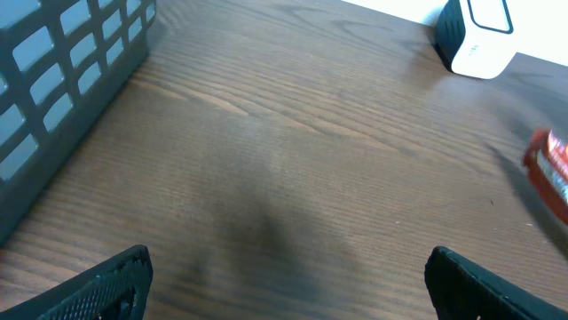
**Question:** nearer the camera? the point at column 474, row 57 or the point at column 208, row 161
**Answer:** The point at column 208, row 161

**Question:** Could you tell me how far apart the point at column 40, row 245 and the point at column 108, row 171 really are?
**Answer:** 62 mm

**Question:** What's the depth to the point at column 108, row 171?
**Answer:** 216 mm

